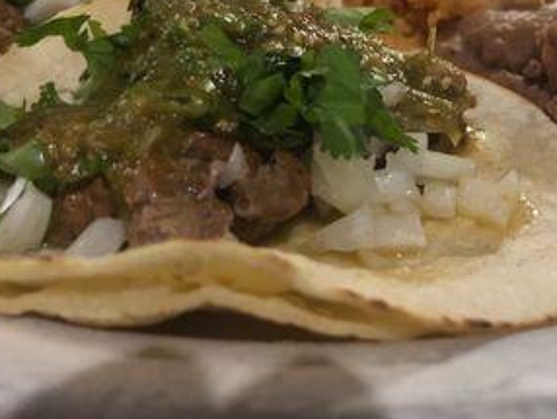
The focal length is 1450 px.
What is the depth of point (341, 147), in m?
0.315
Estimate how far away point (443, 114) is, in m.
0.355
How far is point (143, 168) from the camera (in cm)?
31.3
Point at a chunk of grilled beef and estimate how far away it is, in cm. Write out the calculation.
Position in the image: (174, 201)
Endpoints: (123, 201), (228, 205)
Apparent span = sqrt((228 - 123)^2 + (205 - 201)^2) = 105 px
Real span: about 2.2 cm
Distance = focal length * real span / apparent span = 1450 * 2.2 / 105 = 30.4 cm
